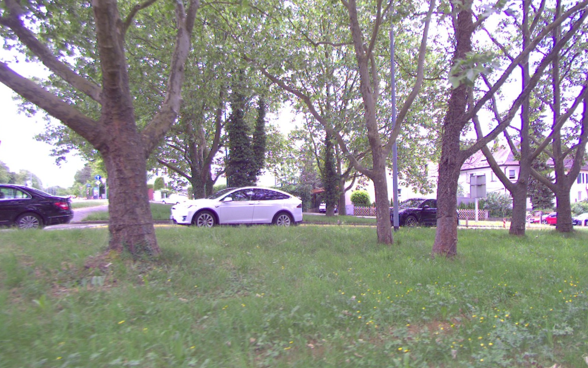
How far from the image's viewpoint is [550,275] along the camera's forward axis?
20.4 feet

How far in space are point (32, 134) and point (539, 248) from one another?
2214 centimetres

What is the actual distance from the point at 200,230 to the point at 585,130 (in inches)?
685

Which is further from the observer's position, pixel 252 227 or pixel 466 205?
pixel 466 205

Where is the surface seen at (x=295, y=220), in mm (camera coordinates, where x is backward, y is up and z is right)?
(-13716, -1286, 69)

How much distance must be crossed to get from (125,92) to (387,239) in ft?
24.3

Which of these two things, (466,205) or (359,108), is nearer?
(359,108)

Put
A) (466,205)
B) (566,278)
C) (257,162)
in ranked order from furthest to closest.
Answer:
(466,205), (257,162), (566,278)

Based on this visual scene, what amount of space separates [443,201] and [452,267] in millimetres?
1845

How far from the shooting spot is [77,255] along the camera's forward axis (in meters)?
5.87

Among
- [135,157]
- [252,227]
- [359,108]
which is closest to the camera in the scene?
[135,157]

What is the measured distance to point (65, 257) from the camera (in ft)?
20.8

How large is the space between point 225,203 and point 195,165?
11.1 meters

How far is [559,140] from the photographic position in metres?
17.5

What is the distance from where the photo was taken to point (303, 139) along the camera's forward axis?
39.1m

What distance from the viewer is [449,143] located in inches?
320

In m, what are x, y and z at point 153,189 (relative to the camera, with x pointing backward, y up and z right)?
(-60.20, -0.87, -22.49)

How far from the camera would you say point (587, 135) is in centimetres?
1492

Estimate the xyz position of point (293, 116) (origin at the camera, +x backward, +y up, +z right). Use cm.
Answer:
(-3833, 667, -7)

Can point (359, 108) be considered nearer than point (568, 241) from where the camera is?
Yes

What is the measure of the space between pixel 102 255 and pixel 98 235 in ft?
10.6

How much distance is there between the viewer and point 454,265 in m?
6.79

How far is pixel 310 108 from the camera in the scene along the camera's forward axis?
1139cm
